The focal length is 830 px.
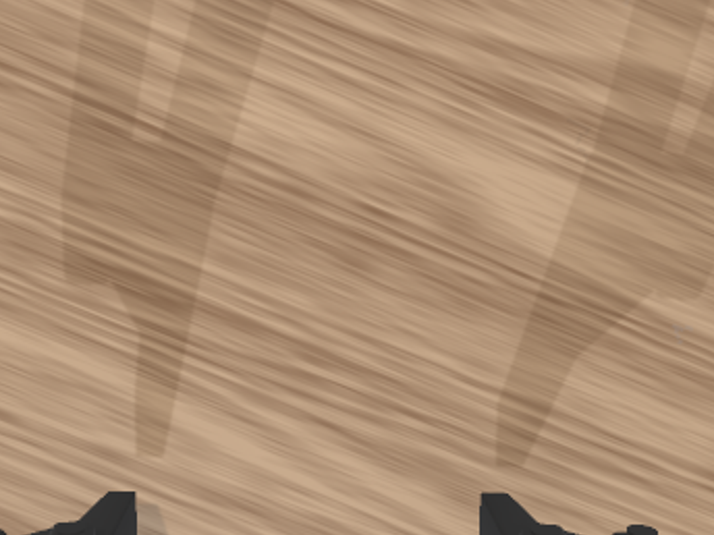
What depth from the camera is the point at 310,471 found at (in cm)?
16.2

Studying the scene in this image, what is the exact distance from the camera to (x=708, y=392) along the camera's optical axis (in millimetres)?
163

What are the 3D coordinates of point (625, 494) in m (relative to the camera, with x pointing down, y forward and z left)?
(0.044, 0.165, -0.052)

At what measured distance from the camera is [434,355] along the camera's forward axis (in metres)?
0.160

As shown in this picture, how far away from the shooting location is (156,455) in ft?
0.525

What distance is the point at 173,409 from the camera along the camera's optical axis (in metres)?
0.159

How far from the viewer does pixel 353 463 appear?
162 mm

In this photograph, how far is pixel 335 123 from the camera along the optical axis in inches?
6.06

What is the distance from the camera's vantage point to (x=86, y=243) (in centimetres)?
15.4

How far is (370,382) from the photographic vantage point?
16.0cm
